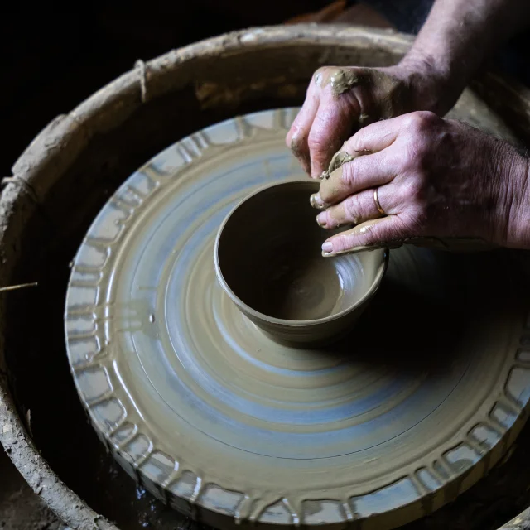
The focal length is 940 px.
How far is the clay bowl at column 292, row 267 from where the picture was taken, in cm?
From the lens, the clay bowl at column 292, row 267 is about 67.8 centimetres away.
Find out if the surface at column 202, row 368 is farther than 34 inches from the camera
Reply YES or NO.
NO
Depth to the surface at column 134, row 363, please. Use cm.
The z-distance from the camera to the surface at column 134, row 363 is 63.2 centimetres.
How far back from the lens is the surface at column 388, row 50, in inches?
The depth of the surface at column 388, row 50 is 30.4 inches.
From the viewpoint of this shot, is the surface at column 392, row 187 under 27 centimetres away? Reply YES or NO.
NO
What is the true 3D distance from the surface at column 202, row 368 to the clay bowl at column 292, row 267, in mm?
The straight-line distance between the surface at column 202, row 368 and the clay bowl at column 292, row 267 is 105 millimetres.
